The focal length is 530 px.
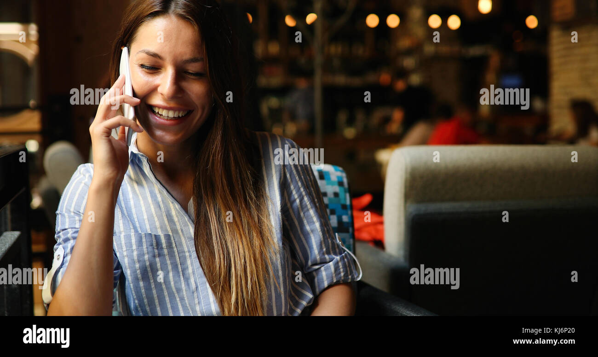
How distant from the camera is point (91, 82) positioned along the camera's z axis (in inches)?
126

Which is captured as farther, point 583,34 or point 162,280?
point 583,34

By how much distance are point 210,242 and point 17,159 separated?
446mm

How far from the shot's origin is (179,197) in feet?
3.83

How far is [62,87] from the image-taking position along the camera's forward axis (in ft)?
10.4

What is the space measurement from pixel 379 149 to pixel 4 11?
4.39 m

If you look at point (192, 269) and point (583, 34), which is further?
point (583, 34)

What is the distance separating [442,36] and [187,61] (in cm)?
851

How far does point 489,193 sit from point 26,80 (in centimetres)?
422

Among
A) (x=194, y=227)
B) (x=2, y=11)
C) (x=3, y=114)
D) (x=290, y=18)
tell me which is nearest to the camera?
(x=194, y=227)

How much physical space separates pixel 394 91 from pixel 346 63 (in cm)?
92

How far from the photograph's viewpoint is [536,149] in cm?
194

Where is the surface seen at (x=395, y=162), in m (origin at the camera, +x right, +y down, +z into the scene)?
(0.34, -0.05, 1.86)

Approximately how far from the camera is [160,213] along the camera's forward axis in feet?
3.67

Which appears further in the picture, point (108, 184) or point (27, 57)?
point (27, 57)

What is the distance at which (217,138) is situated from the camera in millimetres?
1166

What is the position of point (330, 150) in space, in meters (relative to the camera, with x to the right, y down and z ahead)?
(0.40, -0.35, 6.80)

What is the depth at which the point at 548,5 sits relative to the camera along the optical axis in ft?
23.9

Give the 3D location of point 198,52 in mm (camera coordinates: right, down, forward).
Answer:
(-203, -252, 1066)

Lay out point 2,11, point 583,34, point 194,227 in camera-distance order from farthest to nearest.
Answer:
point 583,34, point 2,11, point 194,227

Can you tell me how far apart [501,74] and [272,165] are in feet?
29.9

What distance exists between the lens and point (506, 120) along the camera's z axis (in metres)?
8.55

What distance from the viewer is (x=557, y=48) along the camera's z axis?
286 inches
